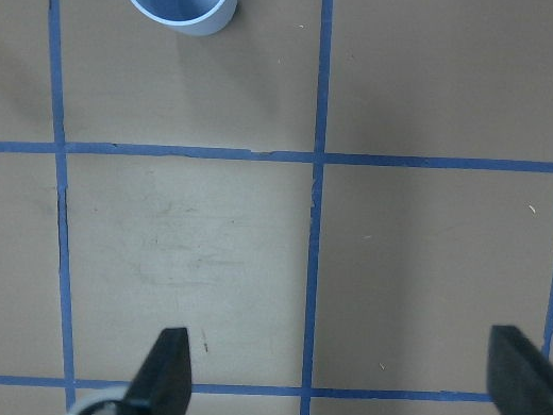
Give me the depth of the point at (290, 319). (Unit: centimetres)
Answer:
49.0 cm
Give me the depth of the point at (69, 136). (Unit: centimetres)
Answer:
46.9 cm
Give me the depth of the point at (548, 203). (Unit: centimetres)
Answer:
46.0 cm
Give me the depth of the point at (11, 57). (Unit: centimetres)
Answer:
45.9 cm
